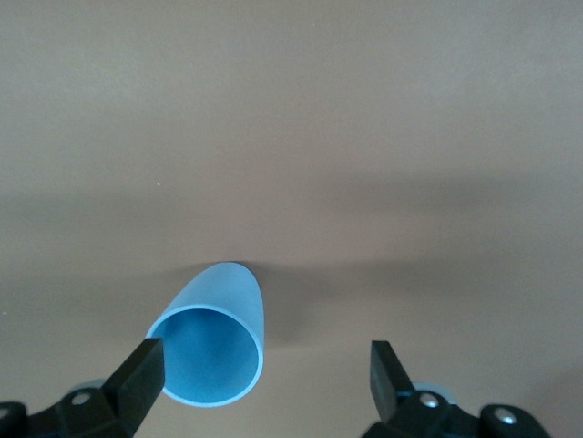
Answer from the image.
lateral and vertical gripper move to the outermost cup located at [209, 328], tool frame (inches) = left by 2.4 / down by 2.1
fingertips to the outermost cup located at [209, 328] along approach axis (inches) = 5.6
